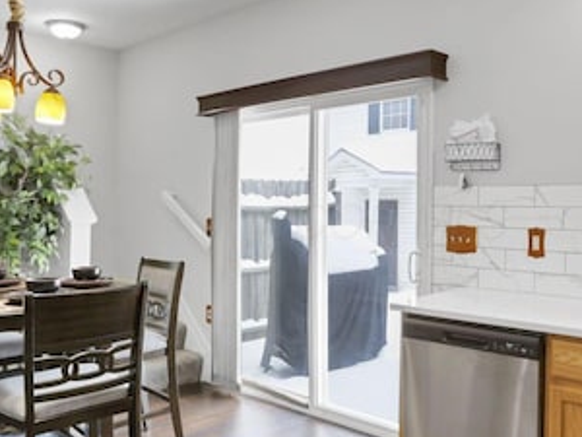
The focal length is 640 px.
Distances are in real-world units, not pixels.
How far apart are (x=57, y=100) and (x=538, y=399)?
2.45 meters

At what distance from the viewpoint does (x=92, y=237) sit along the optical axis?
567cm

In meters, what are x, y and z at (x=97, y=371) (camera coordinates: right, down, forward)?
(-0.71, 0.58, 2.52)

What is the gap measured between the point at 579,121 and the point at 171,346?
7.69 feet

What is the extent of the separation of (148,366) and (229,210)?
3.78 feet

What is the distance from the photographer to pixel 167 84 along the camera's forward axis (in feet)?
17.0

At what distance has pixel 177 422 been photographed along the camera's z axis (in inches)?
136

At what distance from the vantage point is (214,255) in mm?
4632

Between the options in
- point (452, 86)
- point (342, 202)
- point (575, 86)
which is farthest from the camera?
point (342, 202)

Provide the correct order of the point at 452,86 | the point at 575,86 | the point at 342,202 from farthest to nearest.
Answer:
the point at 342,202
the point at 452,86
the point at 575,86

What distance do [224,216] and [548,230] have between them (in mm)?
2461

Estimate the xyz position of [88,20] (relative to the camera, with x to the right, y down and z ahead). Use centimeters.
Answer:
(-144, -144, 491)

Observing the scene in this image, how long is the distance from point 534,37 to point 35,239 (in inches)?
136

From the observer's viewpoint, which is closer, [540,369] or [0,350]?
[540,369]

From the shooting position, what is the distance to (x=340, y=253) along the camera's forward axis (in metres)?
3.84

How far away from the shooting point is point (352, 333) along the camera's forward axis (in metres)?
3.77

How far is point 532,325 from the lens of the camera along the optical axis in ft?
7.07

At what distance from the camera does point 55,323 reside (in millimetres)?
2322

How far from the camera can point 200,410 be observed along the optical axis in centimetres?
410

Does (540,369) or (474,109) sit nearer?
(540,369)

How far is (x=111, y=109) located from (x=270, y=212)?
2167mm

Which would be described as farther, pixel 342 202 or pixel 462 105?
pixel 342 202

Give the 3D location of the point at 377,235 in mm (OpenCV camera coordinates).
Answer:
(501, 100, 3596)
